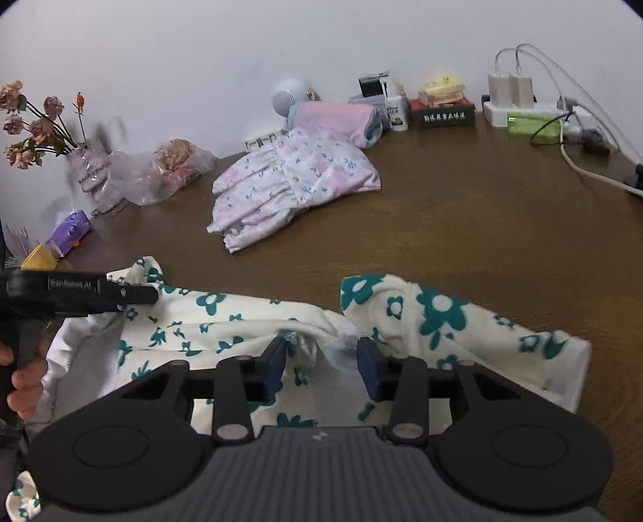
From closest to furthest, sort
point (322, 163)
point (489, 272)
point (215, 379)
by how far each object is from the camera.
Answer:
1. point (215, 379)
2. point (489, 272)
3. point (322, 163)

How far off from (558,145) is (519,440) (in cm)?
44.0

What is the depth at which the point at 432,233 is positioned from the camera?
9.04 inches

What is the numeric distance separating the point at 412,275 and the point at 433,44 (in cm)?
48.1

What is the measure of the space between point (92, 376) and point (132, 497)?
0.264 metres

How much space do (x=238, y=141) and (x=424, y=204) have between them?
522 mm

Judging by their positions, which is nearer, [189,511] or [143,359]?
[189,511]

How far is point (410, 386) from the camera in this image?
0.250 ft

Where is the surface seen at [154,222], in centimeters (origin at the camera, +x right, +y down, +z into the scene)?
(-29.4, -9.3, 46.1)

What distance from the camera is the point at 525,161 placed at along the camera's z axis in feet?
0.921

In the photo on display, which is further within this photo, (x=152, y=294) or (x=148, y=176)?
(x=148, y=176)

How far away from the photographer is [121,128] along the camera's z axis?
2.129 ft

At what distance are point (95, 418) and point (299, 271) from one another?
0.651 ft

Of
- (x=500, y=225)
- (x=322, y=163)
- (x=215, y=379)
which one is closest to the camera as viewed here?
(x=215, y=379)

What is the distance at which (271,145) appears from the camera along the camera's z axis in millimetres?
375

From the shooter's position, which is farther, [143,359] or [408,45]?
[408,45]

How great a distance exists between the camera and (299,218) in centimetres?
30.8

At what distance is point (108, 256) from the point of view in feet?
1.405

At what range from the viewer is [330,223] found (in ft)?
0.929

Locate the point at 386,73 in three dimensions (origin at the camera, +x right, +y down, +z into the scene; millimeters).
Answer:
(115, -367, 449)

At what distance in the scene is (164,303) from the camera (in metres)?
0.236

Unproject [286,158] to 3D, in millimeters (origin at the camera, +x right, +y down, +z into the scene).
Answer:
(-44, -141, 343)

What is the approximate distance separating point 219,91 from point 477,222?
605 mm
